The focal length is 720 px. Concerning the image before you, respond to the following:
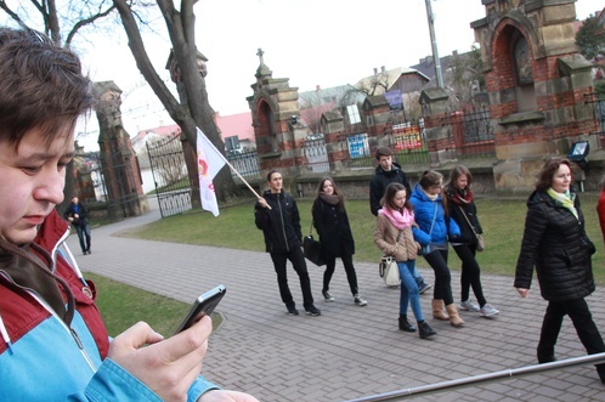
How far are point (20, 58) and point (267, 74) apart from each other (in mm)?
25555

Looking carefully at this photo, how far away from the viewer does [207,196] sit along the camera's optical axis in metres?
10.4

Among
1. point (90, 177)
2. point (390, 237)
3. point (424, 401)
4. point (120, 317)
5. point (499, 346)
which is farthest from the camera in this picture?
point (90, 177)

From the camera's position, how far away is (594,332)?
18.8ft

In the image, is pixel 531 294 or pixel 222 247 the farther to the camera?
pixel 222 247

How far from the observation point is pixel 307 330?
8802 millimetres

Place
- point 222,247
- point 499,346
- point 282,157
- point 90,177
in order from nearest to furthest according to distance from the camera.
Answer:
point 499,346 → point 222,247 → point 282,157 → point 90,177

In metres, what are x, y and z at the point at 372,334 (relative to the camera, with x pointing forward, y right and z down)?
(8.17, 0.80, 1.53)

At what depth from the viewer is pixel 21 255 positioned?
138cm

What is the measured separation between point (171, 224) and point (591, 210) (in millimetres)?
15259

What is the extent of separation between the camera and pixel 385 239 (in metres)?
8.35

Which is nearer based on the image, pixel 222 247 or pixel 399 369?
pixel 399 369

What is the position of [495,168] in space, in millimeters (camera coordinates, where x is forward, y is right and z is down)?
(16545, 4385, -739)

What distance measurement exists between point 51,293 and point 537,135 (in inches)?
597

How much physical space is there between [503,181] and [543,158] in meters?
1.13

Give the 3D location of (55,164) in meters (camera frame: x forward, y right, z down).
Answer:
(1.40, -0.48, -0.07)

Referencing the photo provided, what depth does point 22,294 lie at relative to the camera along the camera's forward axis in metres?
1.37

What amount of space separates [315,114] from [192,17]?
45.5 meters

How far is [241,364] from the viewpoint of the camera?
25.6 feet

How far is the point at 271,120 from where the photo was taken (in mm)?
27033

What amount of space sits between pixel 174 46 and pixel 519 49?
13426 mm

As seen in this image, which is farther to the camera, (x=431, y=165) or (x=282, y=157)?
(x=282, y=157)

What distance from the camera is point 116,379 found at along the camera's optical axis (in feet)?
3.96
